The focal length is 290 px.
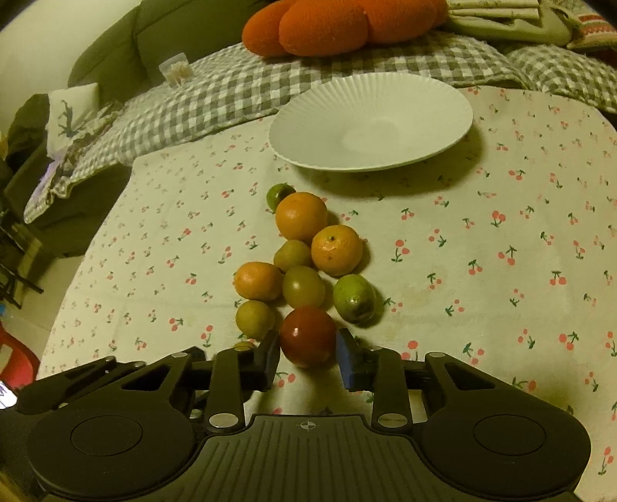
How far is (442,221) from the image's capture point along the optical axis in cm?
20.0

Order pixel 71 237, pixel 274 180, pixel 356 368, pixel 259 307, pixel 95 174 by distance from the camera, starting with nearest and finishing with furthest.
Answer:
pixel 356 368 < pixel 259 307 < pixel 274 180 < pixel 95 174 < pixel 71 237

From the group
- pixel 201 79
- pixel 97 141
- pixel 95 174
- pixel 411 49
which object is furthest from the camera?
pixel 97 141

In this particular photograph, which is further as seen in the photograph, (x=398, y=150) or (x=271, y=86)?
(x=271, y=86)

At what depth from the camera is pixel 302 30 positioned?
0.287 m

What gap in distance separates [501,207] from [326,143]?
18.3 cm

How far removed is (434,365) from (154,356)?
22.5 cm

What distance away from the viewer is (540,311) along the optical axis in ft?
0.459

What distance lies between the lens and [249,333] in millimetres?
186

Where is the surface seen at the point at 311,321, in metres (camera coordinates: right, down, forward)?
(0.001, 0.030, 0.160)

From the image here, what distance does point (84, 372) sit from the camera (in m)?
0.133

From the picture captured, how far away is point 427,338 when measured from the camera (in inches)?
6.28

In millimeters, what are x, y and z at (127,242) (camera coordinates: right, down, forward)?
(-239, -32, 326)

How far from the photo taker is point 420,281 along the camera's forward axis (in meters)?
0.182

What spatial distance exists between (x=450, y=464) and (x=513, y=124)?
351 millimetres

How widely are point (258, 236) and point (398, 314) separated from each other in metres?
0.136

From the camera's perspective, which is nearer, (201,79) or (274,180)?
(274,180)

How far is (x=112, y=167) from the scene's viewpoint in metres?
0.503

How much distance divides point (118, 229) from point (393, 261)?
0.373m

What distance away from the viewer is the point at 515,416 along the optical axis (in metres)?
0.049

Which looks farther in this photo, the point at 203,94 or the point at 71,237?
the point at 71,237

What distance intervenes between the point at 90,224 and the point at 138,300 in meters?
0.744

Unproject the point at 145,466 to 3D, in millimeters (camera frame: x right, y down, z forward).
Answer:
(-30, 37, 38)
